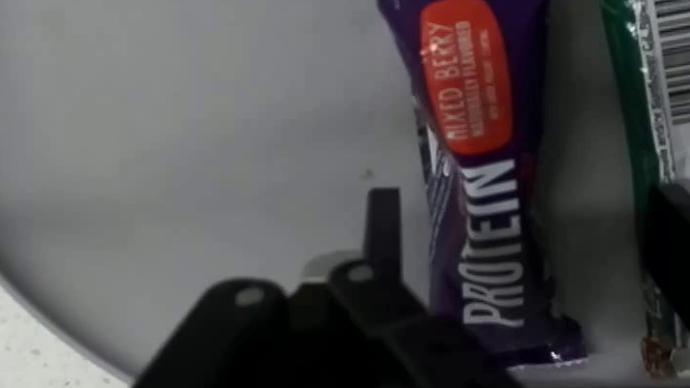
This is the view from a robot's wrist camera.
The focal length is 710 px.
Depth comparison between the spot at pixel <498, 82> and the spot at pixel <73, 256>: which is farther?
spot at pixel <73, 256>

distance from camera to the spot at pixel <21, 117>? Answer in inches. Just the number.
8.2

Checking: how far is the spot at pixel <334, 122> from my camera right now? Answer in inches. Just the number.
7.9

